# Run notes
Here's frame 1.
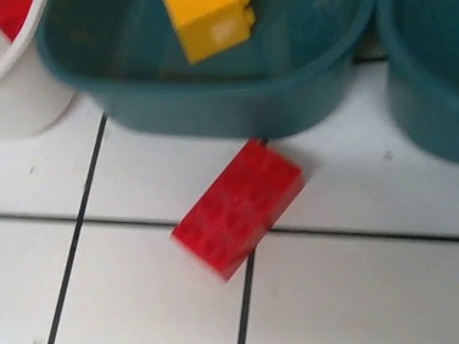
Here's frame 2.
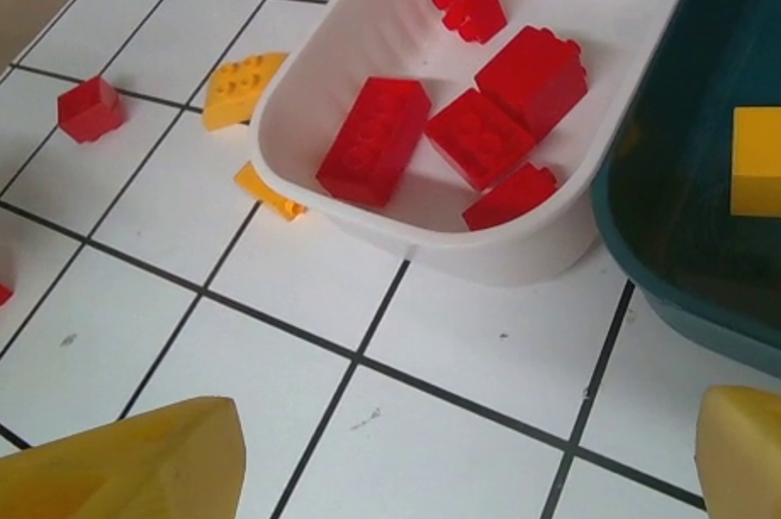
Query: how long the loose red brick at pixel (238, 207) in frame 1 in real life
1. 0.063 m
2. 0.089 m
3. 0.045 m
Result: 1
